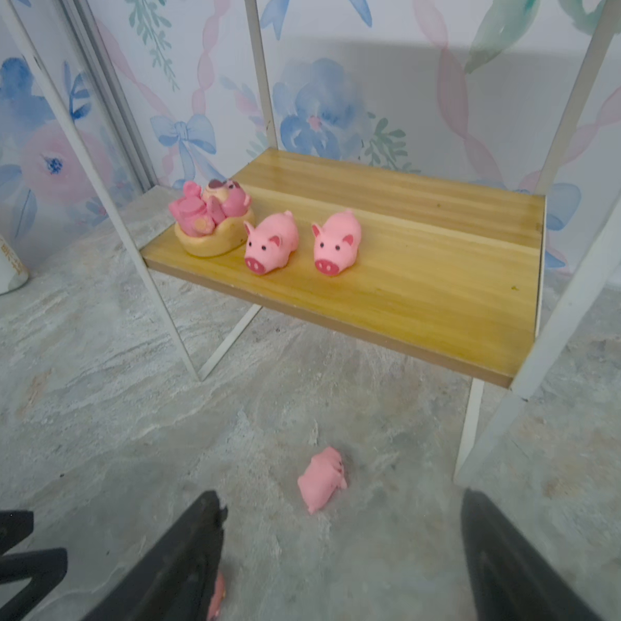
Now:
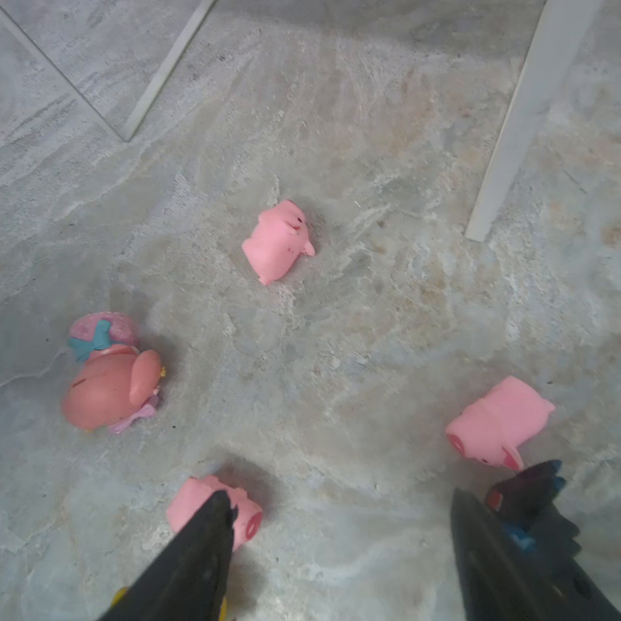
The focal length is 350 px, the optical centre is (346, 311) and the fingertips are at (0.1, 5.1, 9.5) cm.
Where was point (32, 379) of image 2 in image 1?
[85, 595]
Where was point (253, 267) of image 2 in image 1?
[304, 499]
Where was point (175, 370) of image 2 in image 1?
[228, 590]
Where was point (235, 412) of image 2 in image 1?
out of view
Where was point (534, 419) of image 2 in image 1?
out of view
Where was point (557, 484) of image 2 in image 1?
out of view
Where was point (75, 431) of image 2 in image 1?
out of view
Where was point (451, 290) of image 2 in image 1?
[447, 526]
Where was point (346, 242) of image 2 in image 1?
[368, 479]
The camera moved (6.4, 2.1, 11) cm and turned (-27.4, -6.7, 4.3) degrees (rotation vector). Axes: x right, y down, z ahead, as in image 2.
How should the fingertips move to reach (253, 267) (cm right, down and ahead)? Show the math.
In image 1: (304, 499)
Lens distortion: small
Without the rotation = (304, 499) rotated by (27.4, 6.7, -4.3) degrees = (355, 316)
Shift in x = 355 − 253 = 102 px
Pixels from centre = 355 − 346 = 9 px
Depth = (focal length × move right − pixels from centre × move ahead) / shift = (350 × 6.4 − 9 × 11) / 102 = (2240 − 99) / 102 = 2141 / 102 = 21.0 cm
Right of the camera ≈ -5.6 cm
Down from the camera ≈ -2.4 cm
From the fingertips = (right, down, depth) − fingertips = (-5.6, -2.4, 21.0) − (0.1, 5.1, 9.5) = (-5.7, -7.5, 11.5) cm
If I closed now, would that point be between the fingertips? no
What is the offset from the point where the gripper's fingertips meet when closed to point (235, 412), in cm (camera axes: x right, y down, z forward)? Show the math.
In image 1: out of view, so can't triangulate
Estimated depth ≈ 21.1 cm
Right of the camera ≈ -6.7 cm
Down from the camera ≈ 5.7 cm
From the fingertips = (right, down, depth) − fingertips = (-6.7, 5.7, 21.1) − (0.1, 5.1, 9.5) = (-6.8, 0.6, 11.6) cm
If I closed now, would that point be between the fingertips? no
